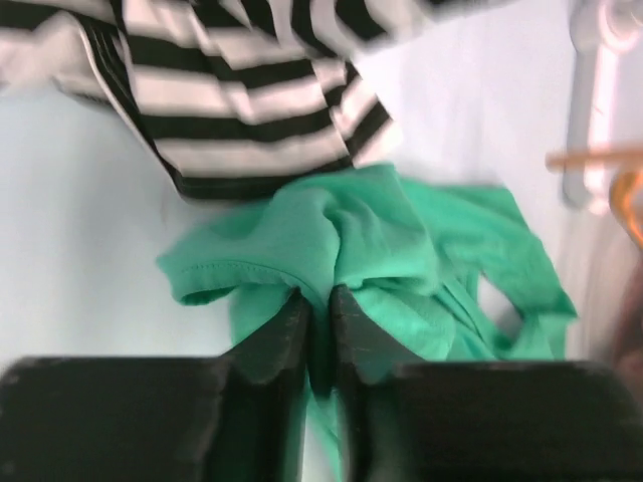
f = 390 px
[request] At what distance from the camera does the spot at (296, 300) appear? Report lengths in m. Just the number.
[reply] 0.120
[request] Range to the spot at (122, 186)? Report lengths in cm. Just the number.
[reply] 23.4
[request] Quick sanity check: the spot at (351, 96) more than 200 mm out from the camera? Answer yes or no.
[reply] Yes.
